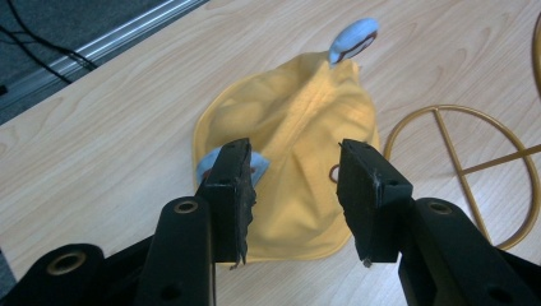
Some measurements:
Is it false that the padded blue ear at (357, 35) sits right of the photo's centre?
no
If the gripper ignored the item closer to the image's bottom edge, which of the hat or the padded blue ear would it pick?
the padded blue ear
